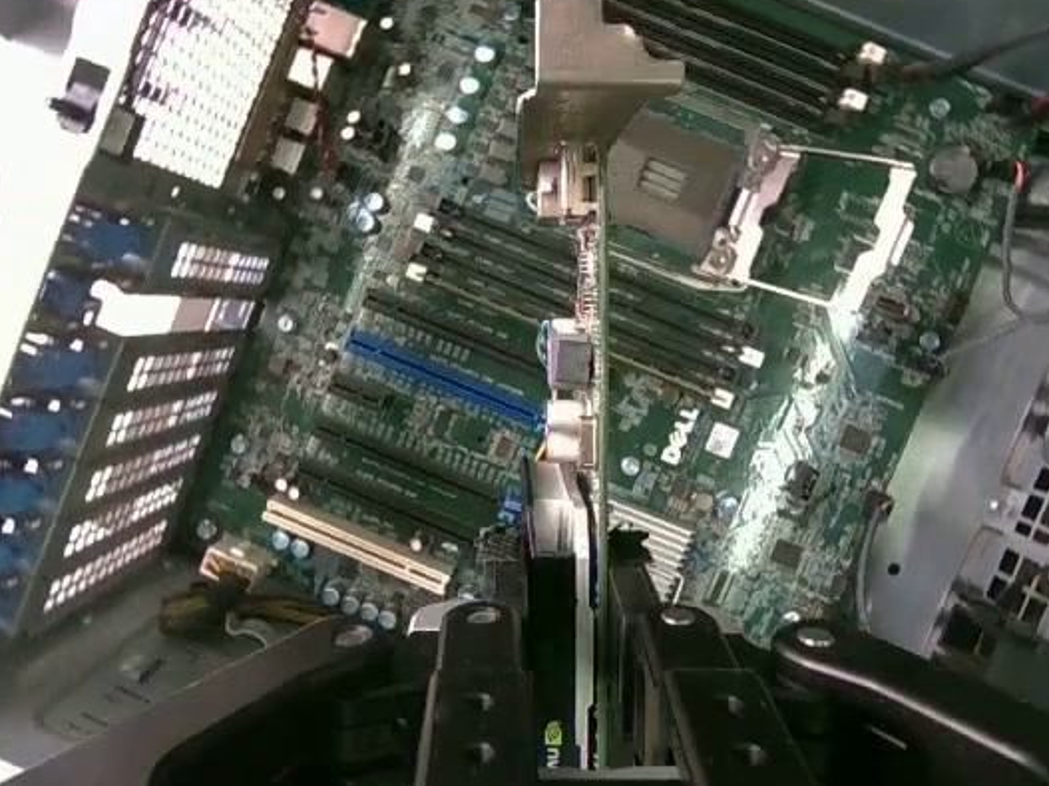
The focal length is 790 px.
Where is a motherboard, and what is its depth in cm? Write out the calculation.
Location: (807, 205)
Opposite edges: (253, 188), (910, 431)
Size in the image = sqrt((910 - 253)^2 + (431 - 188)^2) = 700 px
True size ≈ 30.2 cm
Depth = focal length * true size / size in the image = 790 * 30.2 / 700 = 34.1 cm
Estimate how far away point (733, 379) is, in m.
0.33
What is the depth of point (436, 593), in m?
0.33
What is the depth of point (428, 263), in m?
0.34
